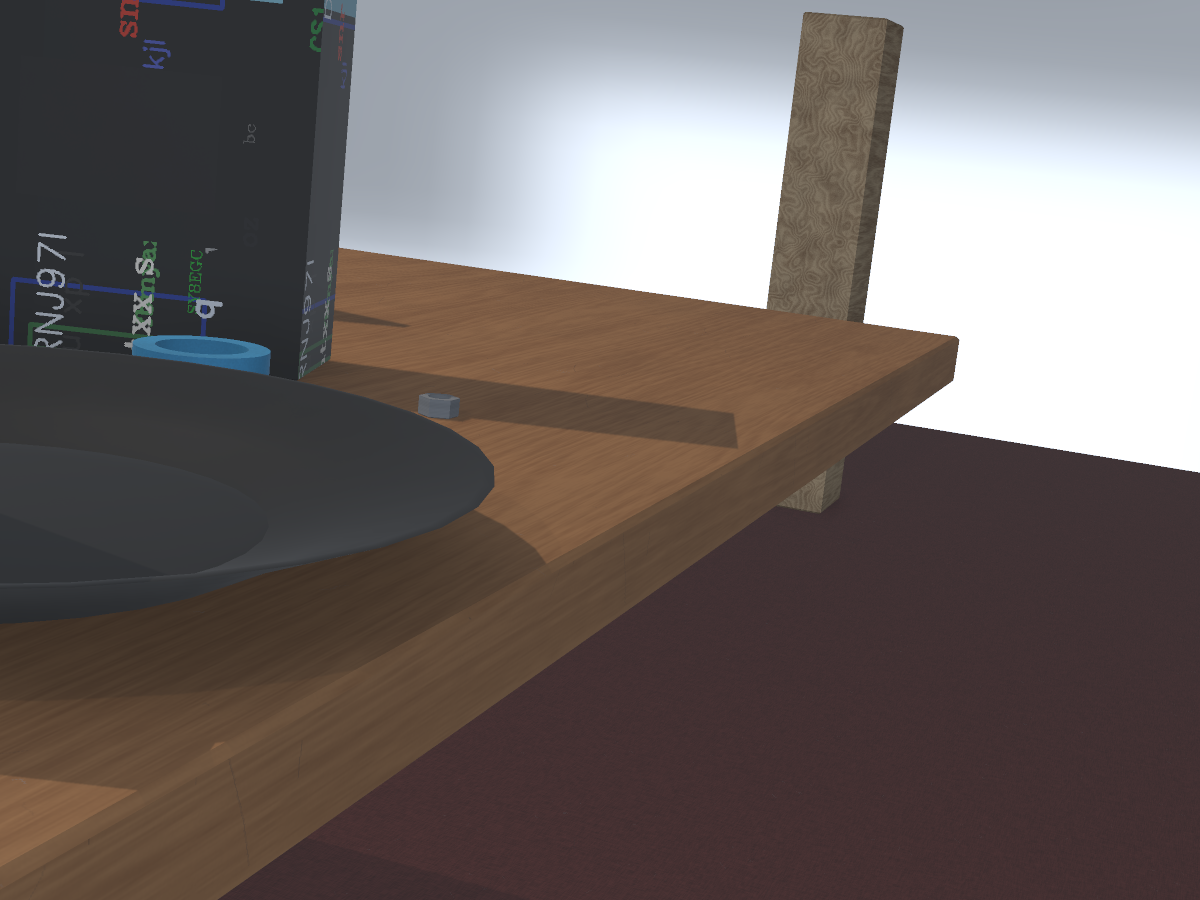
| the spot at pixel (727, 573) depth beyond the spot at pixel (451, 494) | 2650 mm. |
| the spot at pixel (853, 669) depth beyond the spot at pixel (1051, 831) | 541 mm. |
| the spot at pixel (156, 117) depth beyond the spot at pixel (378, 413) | 144 mm. |
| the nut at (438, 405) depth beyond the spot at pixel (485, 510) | 126 mm. |
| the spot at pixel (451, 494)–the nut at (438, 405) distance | 203 mm. |
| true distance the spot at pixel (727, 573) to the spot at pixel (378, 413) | 2595 mm. |
